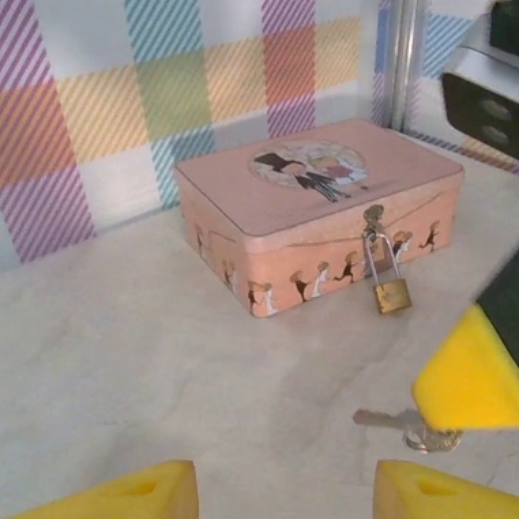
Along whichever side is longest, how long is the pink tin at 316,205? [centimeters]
28 centimetres
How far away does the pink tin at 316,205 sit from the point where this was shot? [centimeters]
47 centimetres
